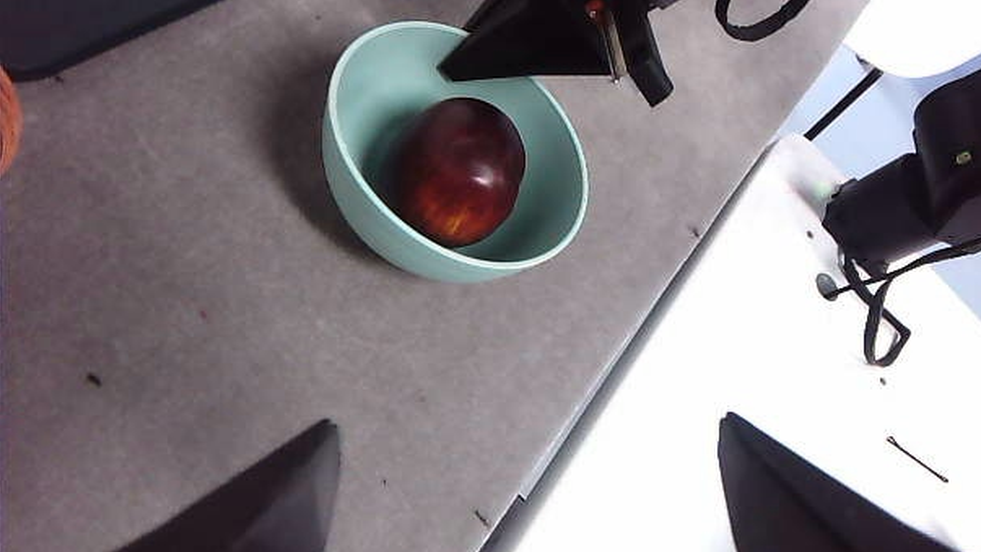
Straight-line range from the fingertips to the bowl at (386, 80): 24.7 centimeters.
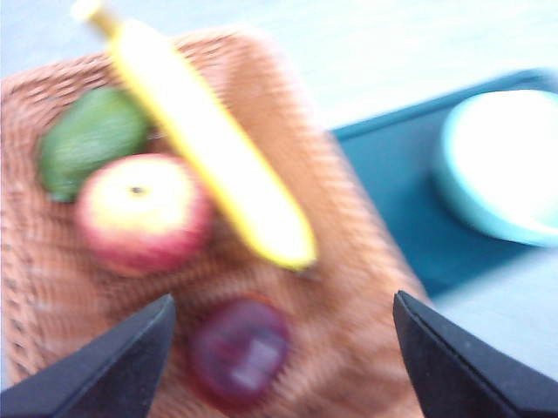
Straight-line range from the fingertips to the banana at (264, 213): 12.7 centimeters.
